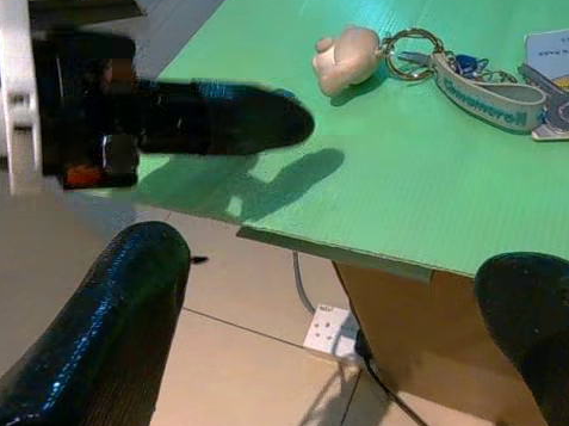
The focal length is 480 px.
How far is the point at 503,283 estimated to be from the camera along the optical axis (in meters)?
0.092

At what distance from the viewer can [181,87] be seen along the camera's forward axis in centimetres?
18.7

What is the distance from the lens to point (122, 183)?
0.629ft

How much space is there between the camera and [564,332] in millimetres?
73

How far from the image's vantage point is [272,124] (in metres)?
0.203

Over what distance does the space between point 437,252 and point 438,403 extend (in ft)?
1.831

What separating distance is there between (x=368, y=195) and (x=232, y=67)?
15.9 cm

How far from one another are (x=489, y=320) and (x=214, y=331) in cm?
79.2

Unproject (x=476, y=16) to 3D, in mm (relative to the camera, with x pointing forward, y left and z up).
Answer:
(276, -111, 114)

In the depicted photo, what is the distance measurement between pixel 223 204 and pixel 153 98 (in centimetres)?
7.4

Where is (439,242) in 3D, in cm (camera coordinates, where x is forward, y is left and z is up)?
(19.1, -6.3, -1.2)

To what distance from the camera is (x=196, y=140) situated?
0.631 feet

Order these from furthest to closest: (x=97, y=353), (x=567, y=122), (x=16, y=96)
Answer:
(x=567, y=122)
(x=16, y=96)
(x=97, y=353)

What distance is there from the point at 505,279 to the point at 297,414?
69.8 centimetres

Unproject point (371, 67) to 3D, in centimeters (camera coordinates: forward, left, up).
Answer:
(25.2, -4.6, 7.6)

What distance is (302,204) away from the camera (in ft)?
0.748

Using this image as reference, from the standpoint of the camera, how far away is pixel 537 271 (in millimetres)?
84

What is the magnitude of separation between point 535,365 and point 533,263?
0.061 feet

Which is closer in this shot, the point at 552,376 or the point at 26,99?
the point at 552,376

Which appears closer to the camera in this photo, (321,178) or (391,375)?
(321,178)

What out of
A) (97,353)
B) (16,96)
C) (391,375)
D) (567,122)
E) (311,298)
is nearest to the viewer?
(97,353)

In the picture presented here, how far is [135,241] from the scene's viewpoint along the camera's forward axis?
0.293ft
